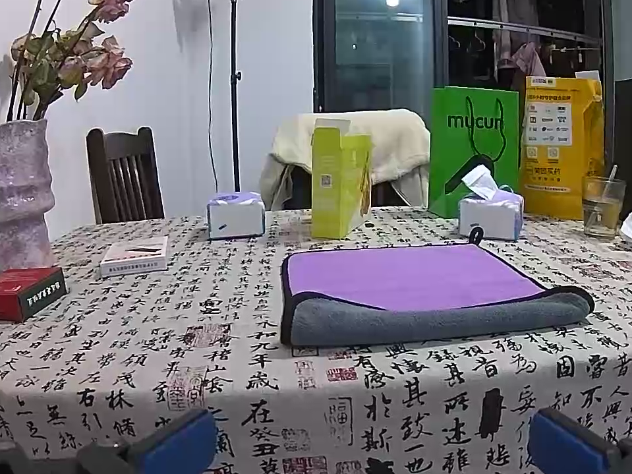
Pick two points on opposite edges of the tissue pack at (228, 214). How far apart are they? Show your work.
Real size: about 9.9 cm
Endpoints: (207, 216), (264, 213)
Size in the image = sqrt((264 - 207)^2 + (216 - 213)^2) = 57 px
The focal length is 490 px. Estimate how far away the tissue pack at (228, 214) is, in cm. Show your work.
Distance = focal length * real size / size in the image = 490 * 9.9 / 57 = 85.1 cm
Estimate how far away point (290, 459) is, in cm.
36.6
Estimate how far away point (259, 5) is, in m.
2.01
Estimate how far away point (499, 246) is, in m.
0.76
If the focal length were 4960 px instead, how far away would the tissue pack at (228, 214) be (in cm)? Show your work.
Distance = focal length * real size / size in the image = 4960 * 9.9 / 57 = 861.5 cm
